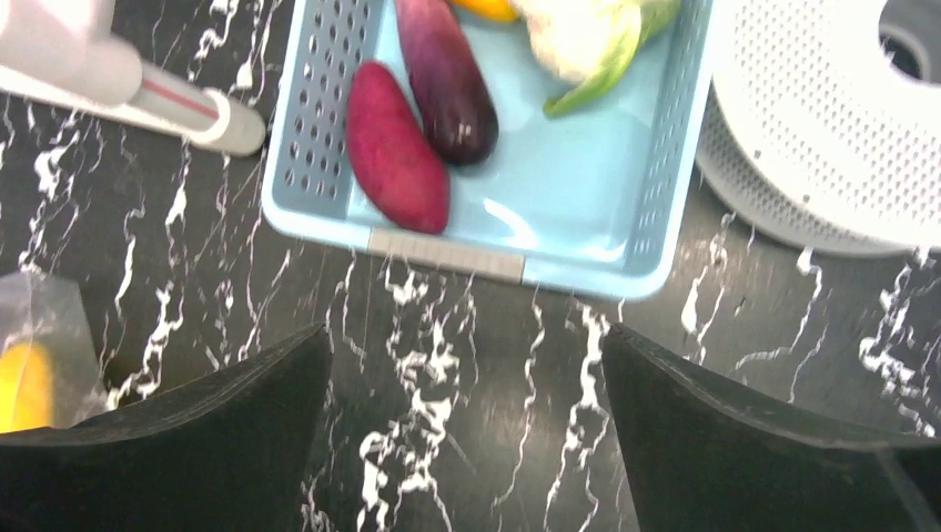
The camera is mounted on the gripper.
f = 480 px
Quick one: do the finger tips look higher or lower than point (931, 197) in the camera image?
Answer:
lower
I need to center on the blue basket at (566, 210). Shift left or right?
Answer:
right
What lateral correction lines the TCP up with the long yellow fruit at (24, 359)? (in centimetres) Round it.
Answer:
left: 35 centimetres
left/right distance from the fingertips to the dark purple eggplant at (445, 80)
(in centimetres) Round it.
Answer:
left: 1 centimetre
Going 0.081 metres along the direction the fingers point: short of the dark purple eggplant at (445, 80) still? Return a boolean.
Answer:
true
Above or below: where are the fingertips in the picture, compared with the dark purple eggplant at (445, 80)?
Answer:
below
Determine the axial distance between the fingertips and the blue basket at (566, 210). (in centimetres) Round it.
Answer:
about 14 centimetres
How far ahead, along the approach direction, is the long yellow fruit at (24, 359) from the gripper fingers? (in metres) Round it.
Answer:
about 0.11 metres
